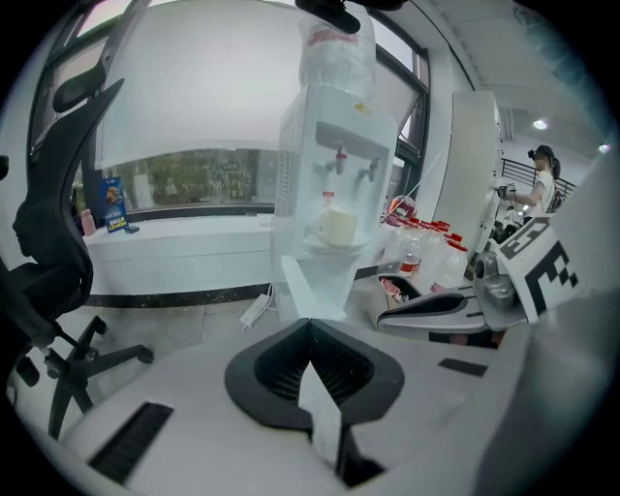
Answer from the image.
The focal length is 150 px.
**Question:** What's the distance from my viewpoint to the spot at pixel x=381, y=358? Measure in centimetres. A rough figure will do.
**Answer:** 5 cm

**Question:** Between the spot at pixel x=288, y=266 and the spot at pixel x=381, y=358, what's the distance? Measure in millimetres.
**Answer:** 328 mm

